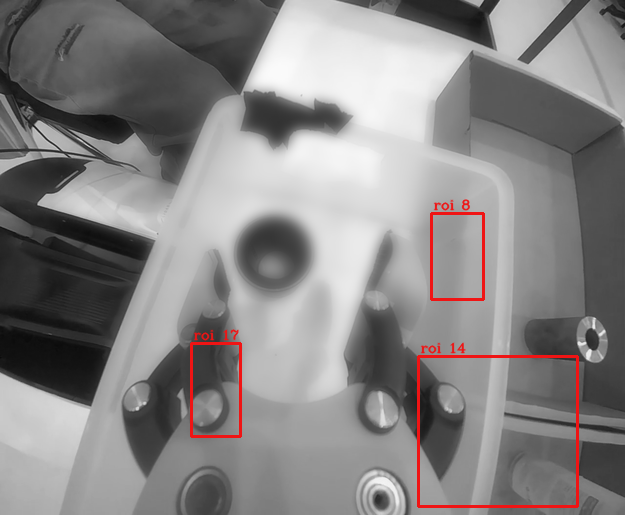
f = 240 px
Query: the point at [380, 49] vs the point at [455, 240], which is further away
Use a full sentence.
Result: Of the point at [380, 49] and the point at [455, 240], the more distant from the viewpoint is the point at [380, 49].
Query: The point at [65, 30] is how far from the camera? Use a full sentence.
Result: The point at [65, 30] appears at a camera distance of 29 centimeters.
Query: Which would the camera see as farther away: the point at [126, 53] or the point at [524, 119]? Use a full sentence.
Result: Looking at the point at [126, 53] and the point at [524, 119], the one further back is the point at [126, 53].
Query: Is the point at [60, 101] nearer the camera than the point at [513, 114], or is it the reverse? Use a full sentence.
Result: Of the point at [60, 101] and the point at [513, 114], the lower depth value goes to the point at [513, 114].
